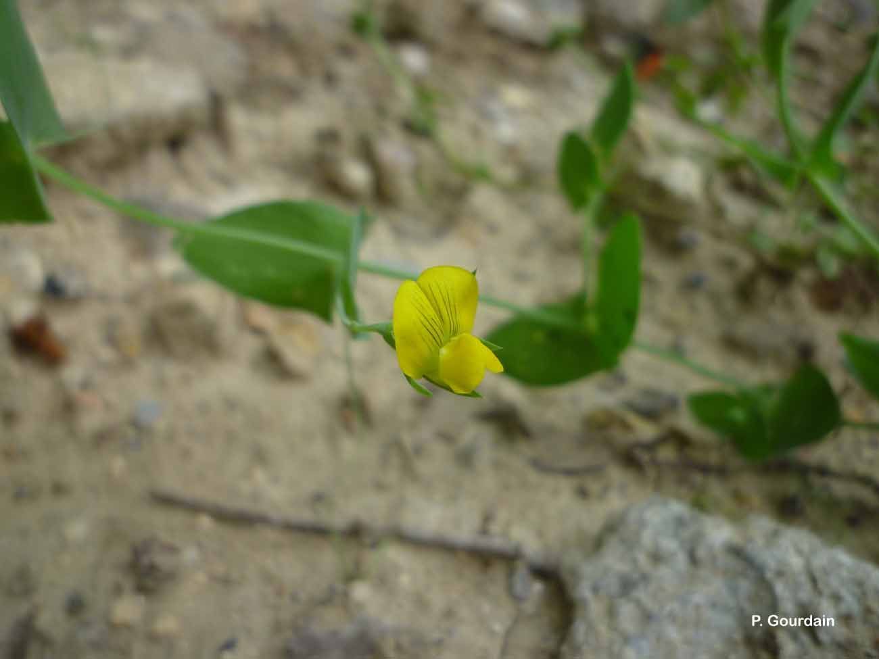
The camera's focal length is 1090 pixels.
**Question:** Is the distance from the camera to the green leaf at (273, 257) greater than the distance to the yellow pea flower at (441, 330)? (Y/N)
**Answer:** Y

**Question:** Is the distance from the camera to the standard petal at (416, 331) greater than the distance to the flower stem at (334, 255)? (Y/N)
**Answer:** N

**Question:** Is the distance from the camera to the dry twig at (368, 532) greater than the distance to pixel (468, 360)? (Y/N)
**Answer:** Y

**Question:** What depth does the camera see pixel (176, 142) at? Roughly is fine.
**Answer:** About 16 centimetres.

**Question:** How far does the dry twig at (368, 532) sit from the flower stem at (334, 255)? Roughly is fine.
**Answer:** It's about 3 centimetres.

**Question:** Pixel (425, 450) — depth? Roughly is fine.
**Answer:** Somewhere near 13 centimetres.

